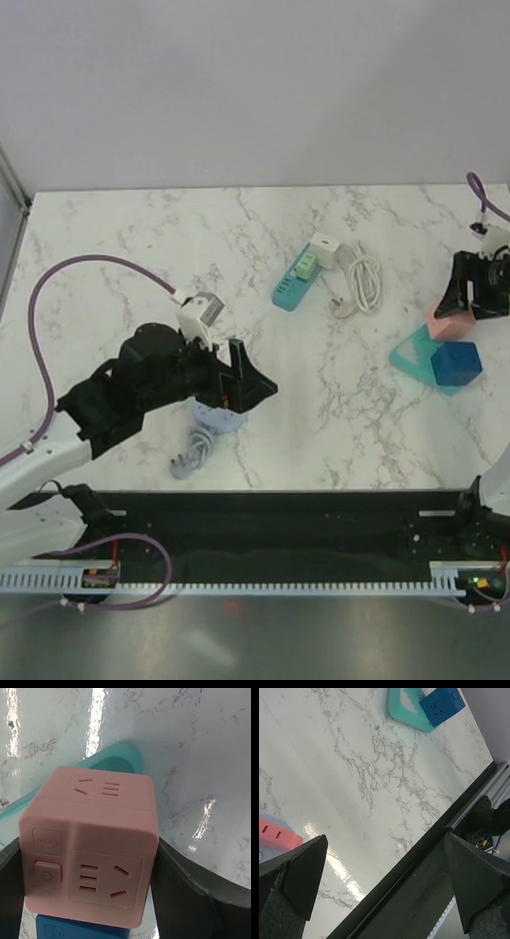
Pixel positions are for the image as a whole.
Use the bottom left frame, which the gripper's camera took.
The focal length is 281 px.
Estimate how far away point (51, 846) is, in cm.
12.0
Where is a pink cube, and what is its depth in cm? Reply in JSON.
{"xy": [90, 843], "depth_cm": 11.7}
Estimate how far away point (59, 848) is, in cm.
12.0
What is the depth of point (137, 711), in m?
0.191
